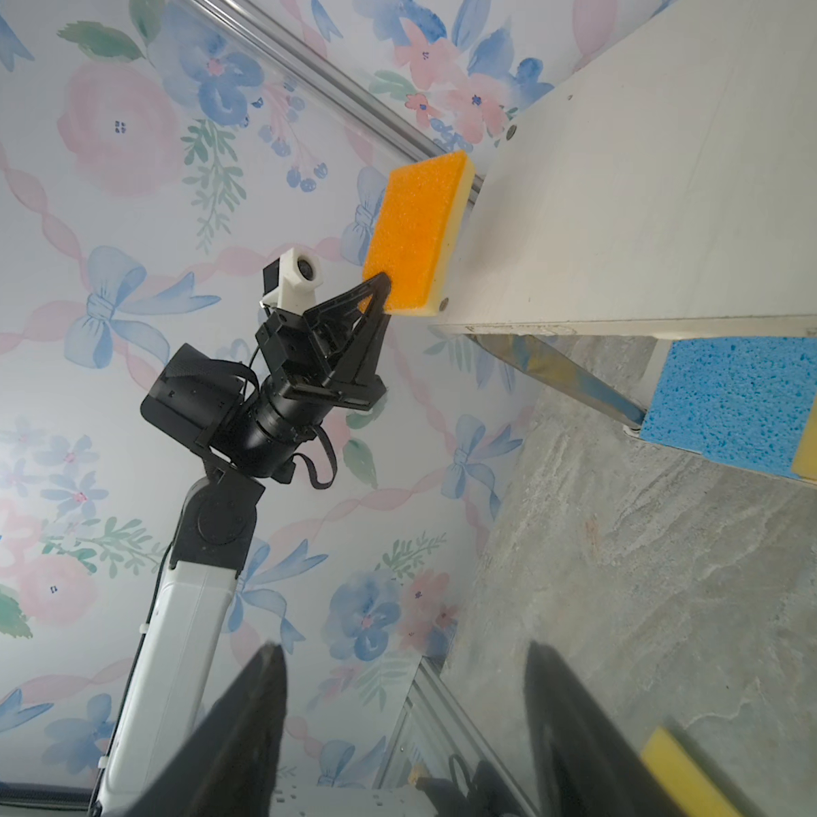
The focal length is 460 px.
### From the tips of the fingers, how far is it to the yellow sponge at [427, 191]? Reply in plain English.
Straight-line range from the fingertips to the yellow sponge at [427, 191]: 0.345 meters.

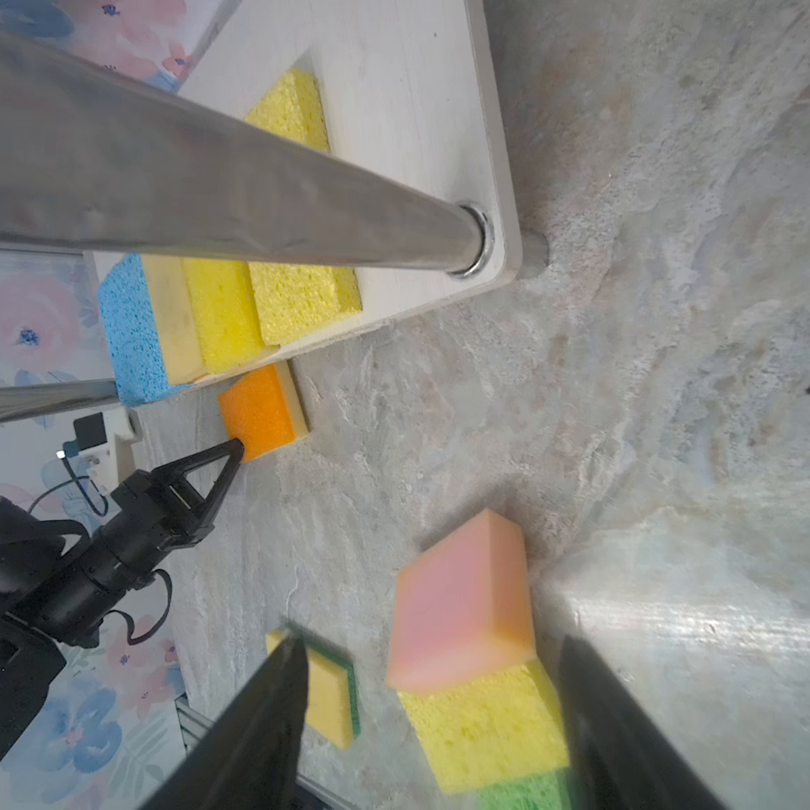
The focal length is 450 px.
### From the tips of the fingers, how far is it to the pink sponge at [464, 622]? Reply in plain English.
Straight-line range from the fingertips to the pink sponge at [464, 622]: 0.159 meters.

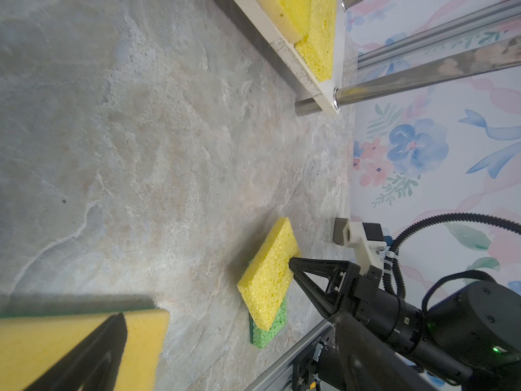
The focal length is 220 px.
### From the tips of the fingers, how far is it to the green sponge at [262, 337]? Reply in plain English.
Straight-line range from the fingertips to the green sponge at [262, 337]: 0.246 meters.

